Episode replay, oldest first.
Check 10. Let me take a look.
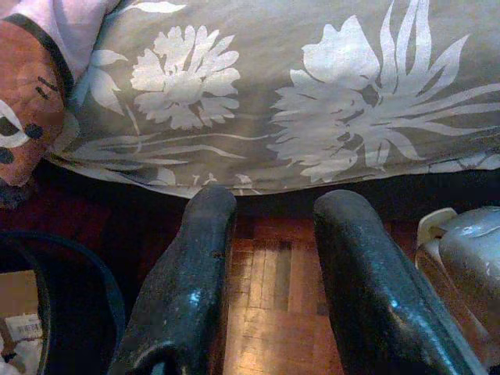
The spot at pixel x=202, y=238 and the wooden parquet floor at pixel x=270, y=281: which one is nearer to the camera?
Pretty sure it's the spot at pixel x=202, y=238.
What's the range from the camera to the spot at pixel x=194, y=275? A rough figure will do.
The camera is 60 mm from the spot at pixel x=194, y=275.
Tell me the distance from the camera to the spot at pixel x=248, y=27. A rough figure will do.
Roughly 252 mm.
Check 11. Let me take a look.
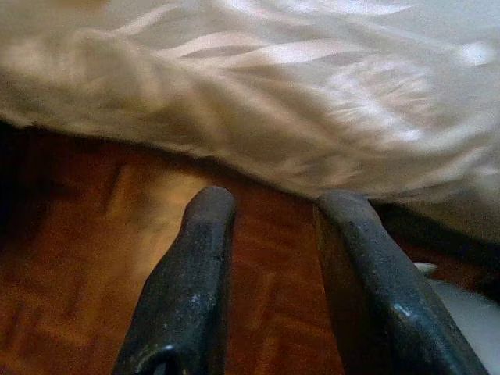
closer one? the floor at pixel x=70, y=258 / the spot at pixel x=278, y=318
Pretty sure it's the spot at pixel x=278, y=318.
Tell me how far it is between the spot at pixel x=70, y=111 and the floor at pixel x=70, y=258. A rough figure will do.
roughly 582 mm
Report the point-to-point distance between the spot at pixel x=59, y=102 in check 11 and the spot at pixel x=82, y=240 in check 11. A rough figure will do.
Roughly 557 mm.
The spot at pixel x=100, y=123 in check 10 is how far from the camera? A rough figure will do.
Roughly 333 mm from the viewpoint.
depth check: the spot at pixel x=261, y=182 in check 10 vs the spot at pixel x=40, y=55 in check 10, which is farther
Looks like the spot at pixel x=261, y=182 in check 10.
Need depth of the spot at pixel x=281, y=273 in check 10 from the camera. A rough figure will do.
Approximately 618 mm.
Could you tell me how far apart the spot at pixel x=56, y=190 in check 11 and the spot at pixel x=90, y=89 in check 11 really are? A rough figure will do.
Roughly 621 mm in a straight line.
